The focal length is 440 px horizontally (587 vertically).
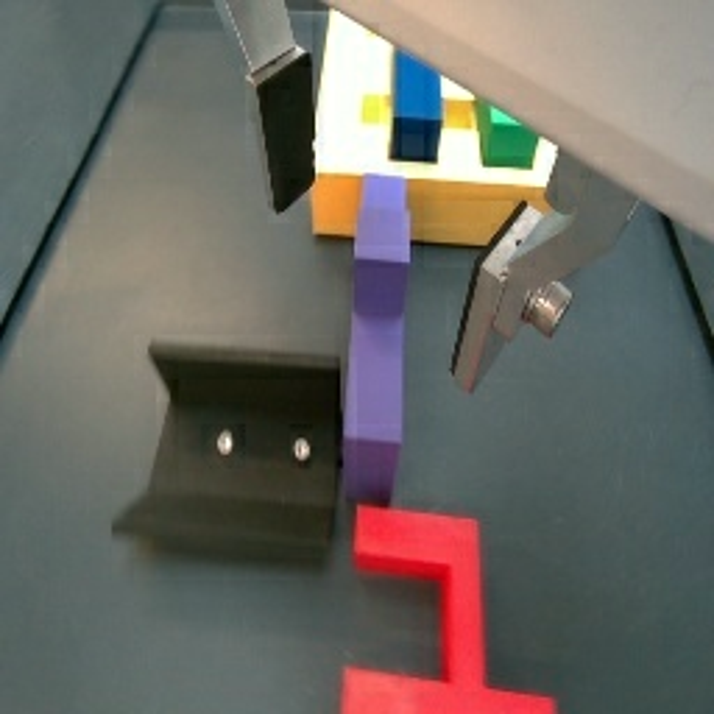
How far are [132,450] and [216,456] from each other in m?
0.060

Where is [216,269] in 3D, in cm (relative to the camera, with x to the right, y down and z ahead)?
(-11.0, -5.4, 36.0)

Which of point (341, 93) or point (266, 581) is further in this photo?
point (341, 93)

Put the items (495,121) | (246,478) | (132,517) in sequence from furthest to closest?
(495,121)
(246,478)
(132,517)

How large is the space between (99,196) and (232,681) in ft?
1.101

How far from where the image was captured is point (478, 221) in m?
0.348

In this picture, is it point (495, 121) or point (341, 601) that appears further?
point (495, 121)

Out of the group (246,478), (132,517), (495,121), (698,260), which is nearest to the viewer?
(132,517)

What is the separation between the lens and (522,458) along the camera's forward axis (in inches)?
11.43

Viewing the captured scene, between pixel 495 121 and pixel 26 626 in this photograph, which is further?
pixel 495 121

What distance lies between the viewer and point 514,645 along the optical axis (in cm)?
24.4

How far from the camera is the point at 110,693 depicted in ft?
0.768

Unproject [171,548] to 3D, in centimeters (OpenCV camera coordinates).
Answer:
(-10.9, 8.8, 26.6)

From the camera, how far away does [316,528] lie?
243 millimetres

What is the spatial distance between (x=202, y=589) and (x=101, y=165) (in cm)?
32.6

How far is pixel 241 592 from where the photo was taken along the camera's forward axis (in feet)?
0.839

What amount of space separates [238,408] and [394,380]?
0.119 m

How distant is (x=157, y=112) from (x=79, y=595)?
35.7 centimetres

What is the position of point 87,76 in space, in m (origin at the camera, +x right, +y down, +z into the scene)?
(-0.264, -0.212, 0.436)

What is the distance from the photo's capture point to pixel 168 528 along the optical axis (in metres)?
0.233

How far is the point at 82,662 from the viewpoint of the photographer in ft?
0.788

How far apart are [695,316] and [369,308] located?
0.274m

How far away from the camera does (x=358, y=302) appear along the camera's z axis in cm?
25.2
